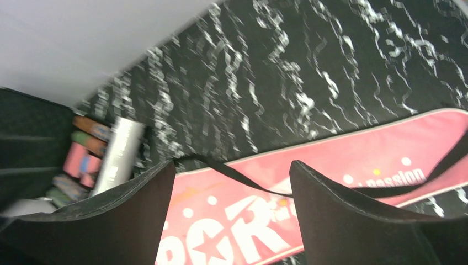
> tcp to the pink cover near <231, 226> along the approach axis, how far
Around 72 millimeters to go.
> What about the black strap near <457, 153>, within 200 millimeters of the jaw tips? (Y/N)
N
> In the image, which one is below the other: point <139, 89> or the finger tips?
In the image, the finger tips are below point <139, 89>.
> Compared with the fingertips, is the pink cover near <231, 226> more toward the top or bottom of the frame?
The pink cover near <231, 226> is closer to the bottom edge than the fingertips.
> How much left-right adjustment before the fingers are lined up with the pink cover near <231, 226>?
Approximately 4 millimeters left.
